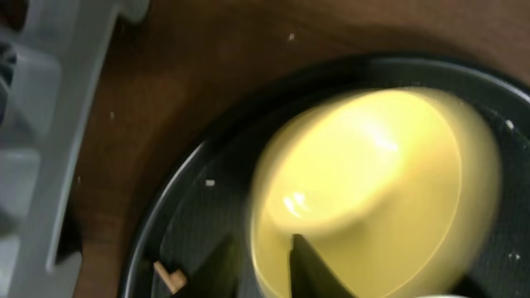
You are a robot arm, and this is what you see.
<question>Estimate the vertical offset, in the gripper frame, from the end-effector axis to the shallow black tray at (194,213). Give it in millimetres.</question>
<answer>down by 44 mm</answer>
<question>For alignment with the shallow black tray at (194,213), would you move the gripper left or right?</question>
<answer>left</answer>
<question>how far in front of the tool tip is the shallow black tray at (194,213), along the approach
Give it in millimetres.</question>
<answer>73 mm</answer>
